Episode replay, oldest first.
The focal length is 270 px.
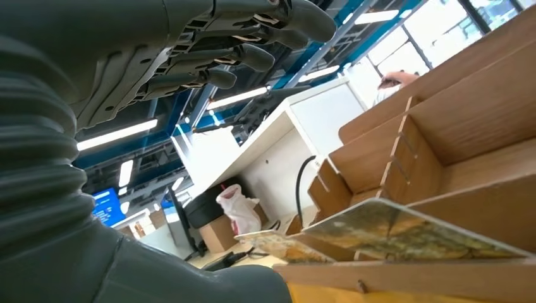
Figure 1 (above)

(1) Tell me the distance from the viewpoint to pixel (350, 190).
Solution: ~25.6 centimeters
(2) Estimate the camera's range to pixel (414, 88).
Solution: ~20.2 centimeters
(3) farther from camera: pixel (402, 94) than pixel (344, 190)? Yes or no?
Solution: No
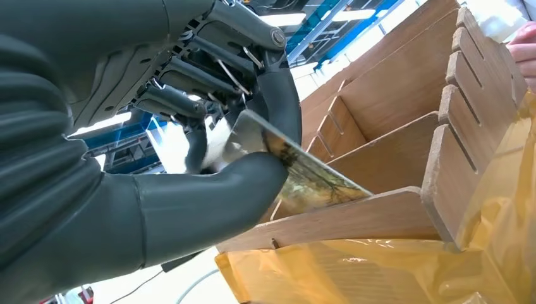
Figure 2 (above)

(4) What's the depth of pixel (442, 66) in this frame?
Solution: ~15.2 centimeters
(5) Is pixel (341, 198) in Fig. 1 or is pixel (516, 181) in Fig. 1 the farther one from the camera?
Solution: Pixel (341, 198) in Fig. 1
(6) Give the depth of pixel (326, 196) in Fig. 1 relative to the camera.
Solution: ~24.4 centimeters
